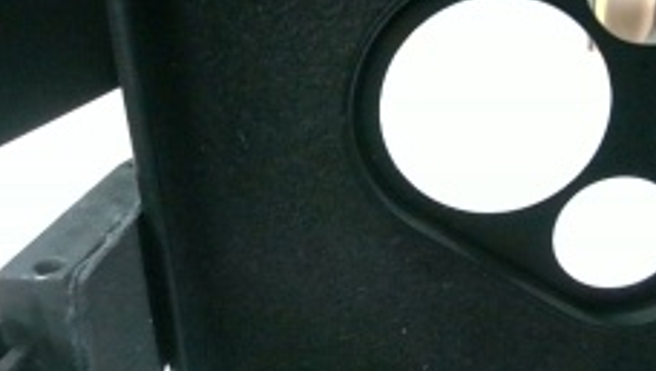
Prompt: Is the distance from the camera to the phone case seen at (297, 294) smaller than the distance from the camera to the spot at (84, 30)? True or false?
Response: true

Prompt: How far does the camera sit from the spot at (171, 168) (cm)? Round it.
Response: 8 centimeters

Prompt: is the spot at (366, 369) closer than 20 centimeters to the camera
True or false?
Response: true

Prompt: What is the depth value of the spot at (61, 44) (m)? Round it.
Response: 1.36 meters

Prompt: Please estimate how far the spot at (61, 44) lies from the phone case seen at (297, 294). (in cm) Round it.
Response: 143 centimeters

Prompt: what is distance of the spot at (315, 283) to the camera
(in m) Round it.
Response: 0.08 meters

